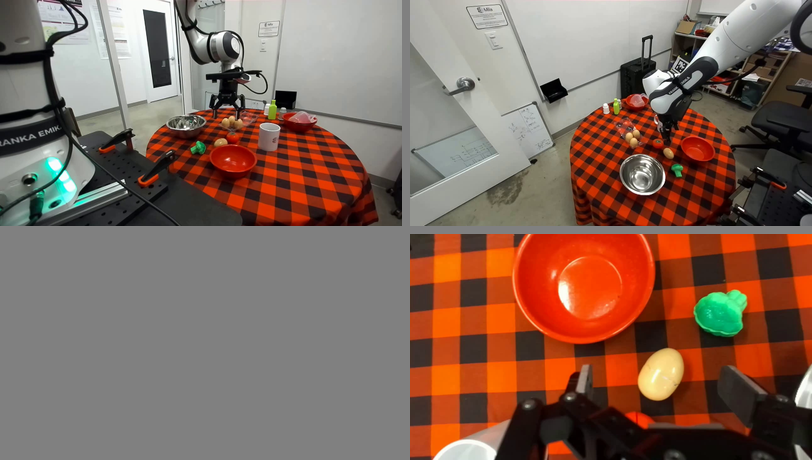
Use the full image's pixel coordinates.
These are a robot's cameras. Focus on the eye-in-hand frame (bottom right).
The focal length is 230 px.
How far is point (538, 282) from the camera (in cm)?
29.2
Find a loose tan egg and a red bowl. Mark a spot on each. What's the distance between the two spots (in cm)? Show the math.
Loose tan egg: pixel (660, 374), depth ≈ 24.9 cm
Red bowl: pixel (586, 287), depth ≈ 30.8 cm
Offset across the image ≈ 14.0 cm
Depth offset = 30.8 - 24.9 = 5.9 cm
Distance = sqrt(offset across the image^2 + depth offset^2) = sqrt(14.0^2 + 5.9^2) = 15.2 cm
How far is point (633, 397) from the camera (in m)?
0.290
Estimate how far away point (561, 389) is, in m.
0.300
